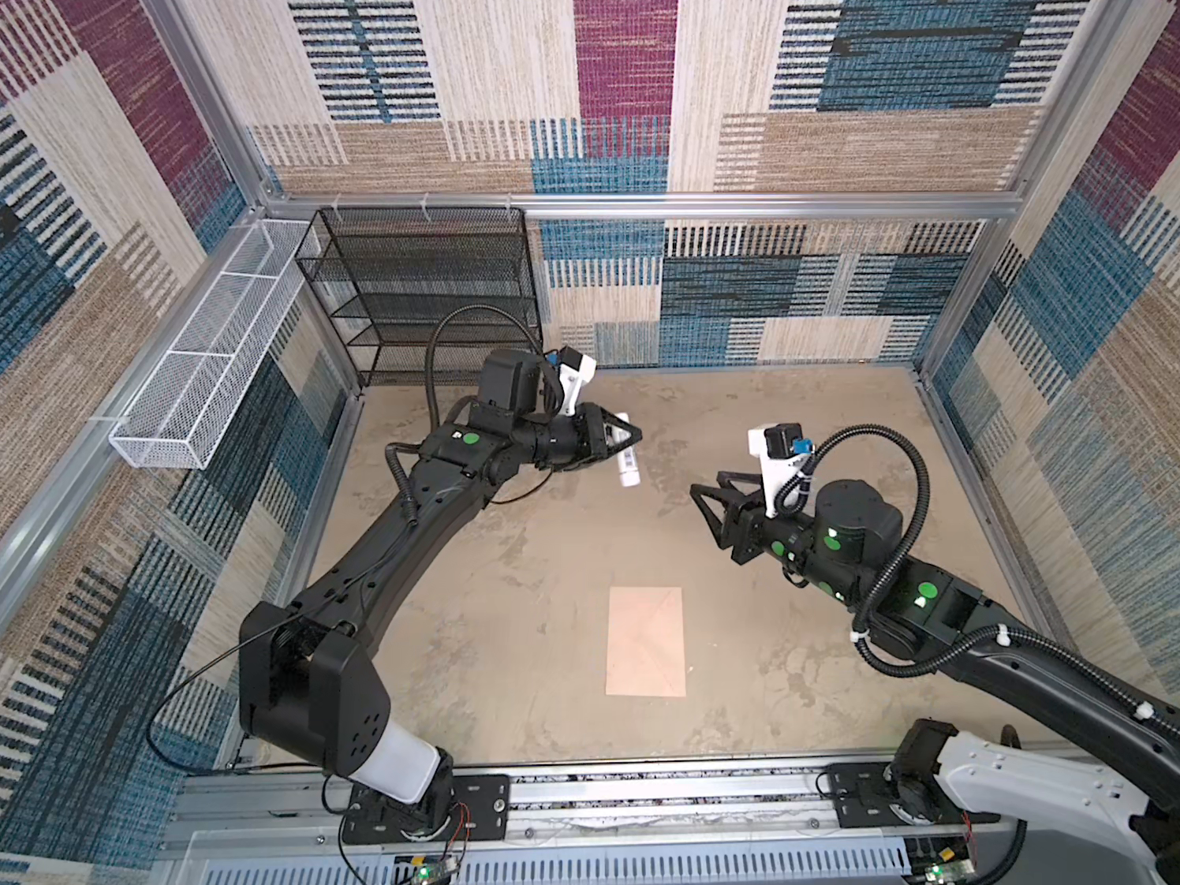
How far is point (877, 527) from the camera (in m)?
0.498
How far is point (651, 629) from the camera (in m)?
0.887
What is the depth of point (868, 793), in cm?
74.6
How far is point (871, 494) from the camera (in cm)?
52.6
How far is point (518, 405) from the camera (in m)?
0.633
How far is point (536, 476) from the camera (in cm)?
106.7
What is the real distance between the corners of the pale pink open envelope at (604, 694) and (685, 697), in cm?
11.5
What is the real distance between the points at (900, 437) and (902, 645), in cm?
18.3
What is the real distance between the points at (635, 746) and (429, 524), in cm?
47.8
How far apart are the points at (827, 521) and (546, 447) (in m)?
0.312
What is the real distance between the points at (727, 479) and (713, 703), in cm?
34.0
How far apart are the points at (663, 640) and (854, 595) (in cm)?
38.7
